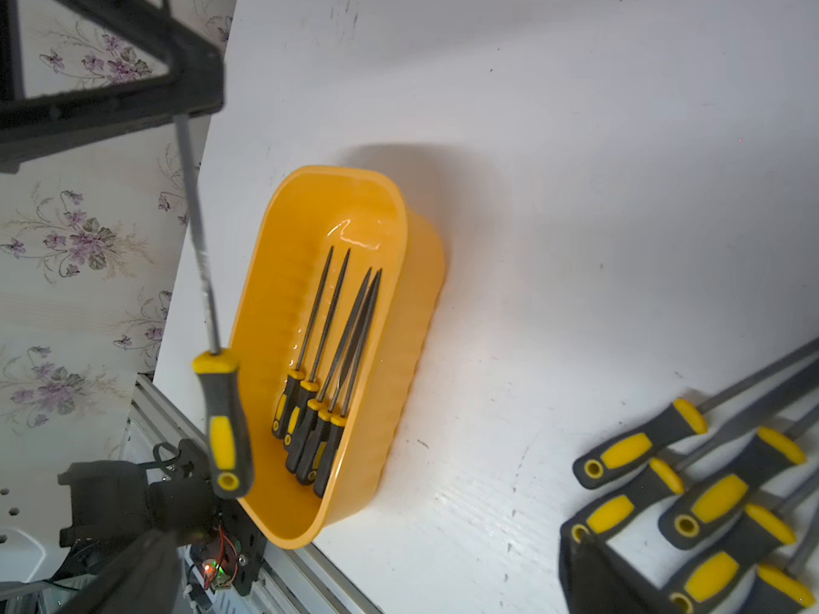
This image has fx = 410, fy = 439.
Operator: Measured only along the gripper's pointing direction, how far away from the fingertips is the black-and-yellow handle at pixel 614,458?
a: 5.3 cm
b: 8.8 cm
Robot: b
Operator: side-to-side offset of the black-and-yellow handle at pixel 614,458 from fingertips
a: right 12.2 cm
b: left 12.2 cm
Robot: a
